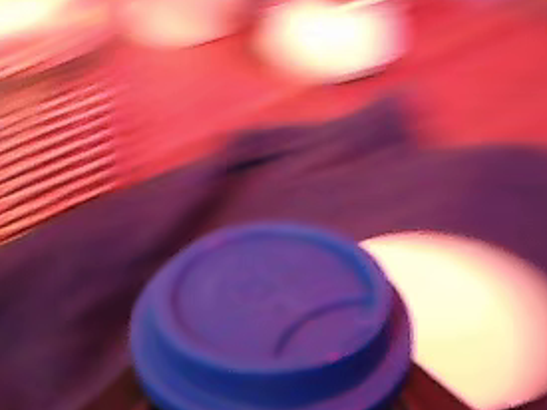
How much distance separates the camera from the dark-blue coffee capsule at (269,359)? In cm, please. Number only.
10.4
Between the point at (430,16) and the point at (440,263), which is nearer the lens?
point at (440,263)
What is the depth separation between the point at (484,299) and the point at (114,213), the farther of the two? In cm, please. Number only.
8.7
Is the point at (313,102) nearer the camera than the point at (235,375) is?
no
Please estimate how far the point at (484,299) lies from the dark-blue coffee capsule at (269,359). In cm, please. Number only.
21.3
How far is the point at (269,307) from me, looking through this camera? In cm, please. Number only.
11.3
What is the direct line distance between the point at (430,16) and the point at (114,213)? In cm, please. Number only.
40.5
